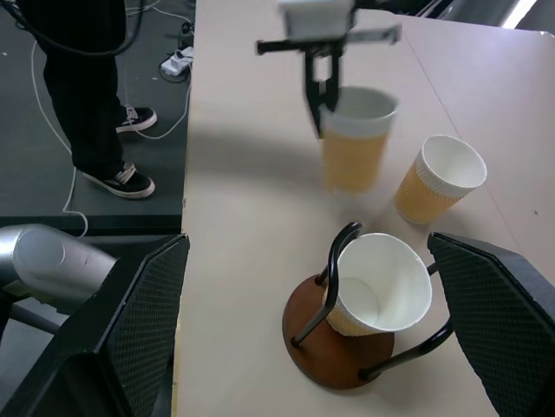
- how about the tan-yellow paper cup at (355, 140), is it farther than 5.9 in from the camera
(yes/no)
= Yes
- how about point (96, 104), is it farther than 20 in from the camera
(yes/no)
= Yes
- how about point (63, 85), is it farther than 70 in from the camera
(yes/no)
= No
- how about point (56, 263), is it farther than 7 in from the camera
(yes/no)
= Yes
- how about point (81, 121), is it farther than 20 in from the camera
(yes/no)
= Yes
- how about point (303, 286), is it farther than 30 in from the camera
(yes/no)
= No
